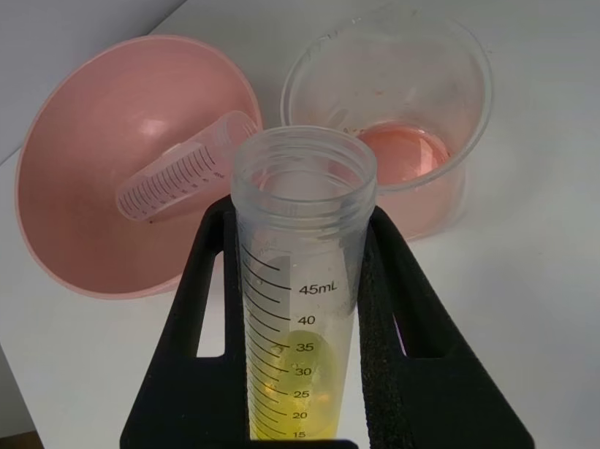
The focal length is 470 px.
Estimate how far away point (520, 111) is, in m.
0.270
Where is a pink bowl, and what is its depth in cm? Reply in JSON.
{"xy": [161, 84], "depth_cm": 29.5}
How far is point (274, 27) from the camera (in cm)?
33.5
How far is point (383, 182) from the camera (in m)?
0.282
